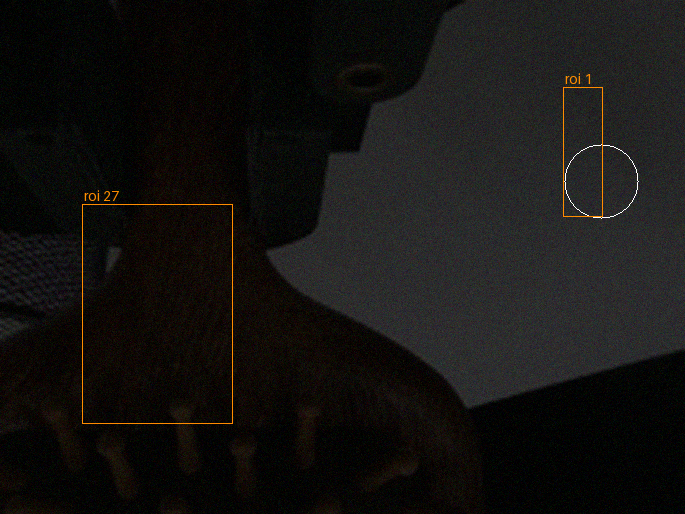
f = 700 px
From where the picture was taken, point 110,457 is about 82 mm away.
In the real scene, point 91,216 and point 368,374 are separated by 41 mm, point to point.
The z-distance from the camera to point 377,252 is 389 mm.
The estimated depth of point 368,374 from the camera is 91 mm.
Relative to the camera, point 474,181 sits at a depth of 345 mm.
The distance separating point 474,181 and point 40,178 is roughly 287 mm.
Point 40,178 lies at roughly 77 mm from the camera.
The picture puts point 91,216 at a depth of 87 mm.
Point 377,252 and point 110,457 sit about 311 mm from each other.
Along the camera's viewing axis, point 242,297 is 90 mm out.
